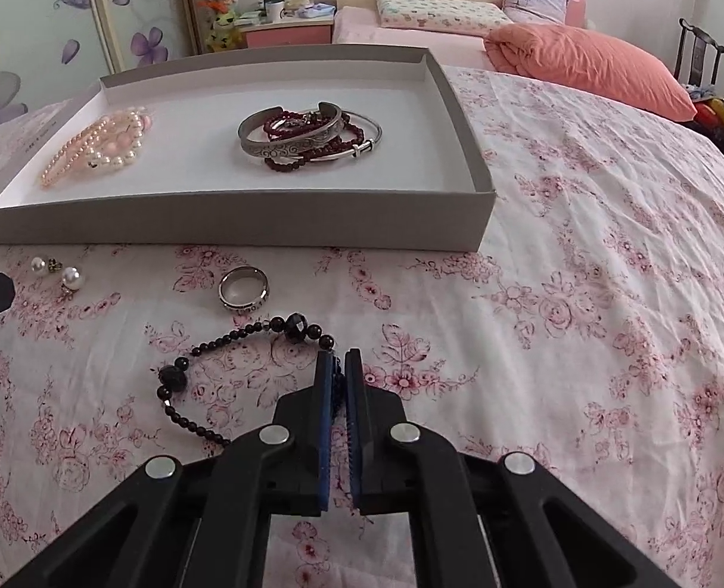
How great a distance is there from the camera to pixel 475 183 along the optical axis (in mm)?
160

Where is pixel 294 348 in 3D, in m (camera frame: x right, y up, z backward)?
(-0.026, -0.021, -0.137)

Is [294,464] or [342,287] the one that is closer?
[294,464]

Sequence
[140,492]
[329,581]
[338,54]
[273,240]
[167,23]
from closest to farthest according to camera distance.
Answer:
[140,492] → [329,581] → [273,240] → [338,54] → [167,23]

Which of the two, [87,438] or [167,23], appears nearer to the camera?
[87,438]

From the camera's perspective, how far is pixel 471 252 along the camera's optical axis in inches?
6.58

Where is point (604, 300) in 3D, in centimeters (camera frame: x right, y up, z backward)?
(11.8, -0.5, -15.1)

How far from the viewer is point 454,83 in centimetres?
29.3

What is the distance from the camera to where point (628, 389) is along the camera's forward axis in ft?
0.407

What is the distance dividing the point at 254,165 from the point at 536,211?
6.53 inches

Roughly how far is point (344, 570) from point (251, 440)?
59 millimetres

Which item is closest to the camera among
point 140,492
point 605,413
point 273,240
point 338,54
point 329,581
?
point 140,492

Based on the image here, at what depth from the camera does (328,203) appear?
0.141m

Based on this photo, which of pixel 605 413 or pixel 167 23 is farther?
pixel 167 23

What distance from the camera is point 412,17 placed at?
1295mm

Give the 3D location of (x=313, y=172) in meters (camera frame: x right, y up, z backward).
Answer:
(-0.027, 0.068, -0.198)

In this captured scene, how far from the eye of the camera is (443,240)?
158mm

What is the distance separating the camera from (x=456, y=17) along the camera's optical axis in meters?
1.290

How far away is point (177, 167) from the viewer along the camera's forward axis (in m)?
0.204

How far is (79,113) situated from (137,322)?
0.267 meters

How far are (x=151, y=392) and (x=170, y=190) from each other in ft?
0.414

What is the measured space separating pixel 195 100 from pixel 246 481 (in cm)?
30.8

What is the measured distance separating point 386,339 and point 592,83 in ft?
3.717
